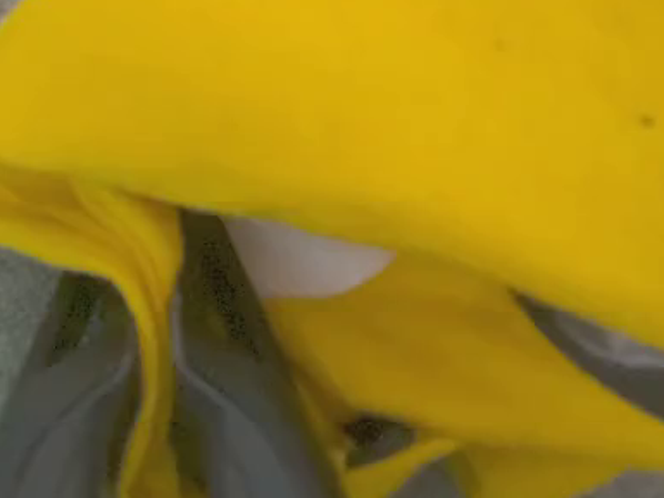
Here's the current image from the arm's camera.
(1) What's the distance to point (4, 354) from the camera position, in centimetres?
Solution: 9.2 cm
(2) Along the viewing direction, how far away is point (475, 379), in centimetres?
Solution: 9.5 cm
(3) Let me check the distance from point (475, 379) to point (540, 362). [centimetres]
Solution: 0.7 cm
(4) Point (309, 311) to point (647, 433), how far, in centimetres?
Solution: 3.5 cm
